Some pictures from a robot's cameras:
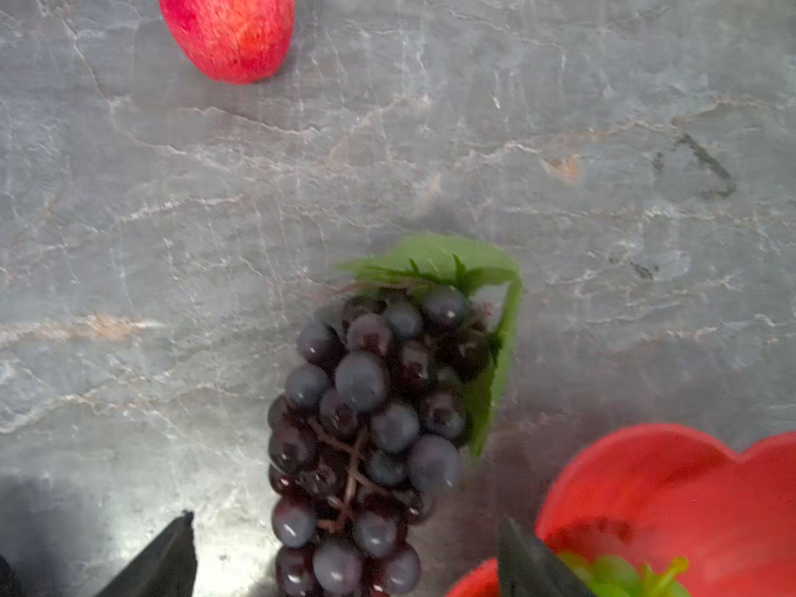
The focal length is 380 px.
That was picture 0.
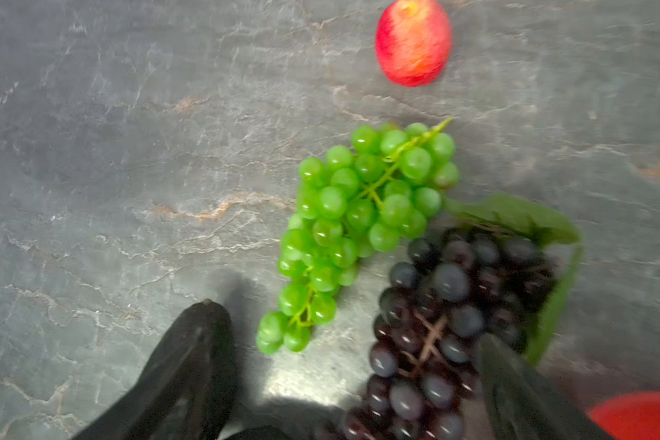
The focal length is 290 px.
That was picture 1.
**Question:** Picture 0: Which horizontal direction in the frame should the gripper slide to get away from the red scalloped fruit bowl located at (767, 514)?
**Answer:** Left

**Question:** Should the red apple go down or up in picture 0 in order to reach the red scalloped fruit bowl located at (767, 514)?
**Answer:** Down

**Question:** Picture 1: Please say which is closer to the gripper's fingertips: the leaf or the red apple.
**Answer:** The leaf

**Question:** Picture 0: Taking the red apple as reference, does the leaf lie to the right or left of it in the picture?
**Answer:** Right

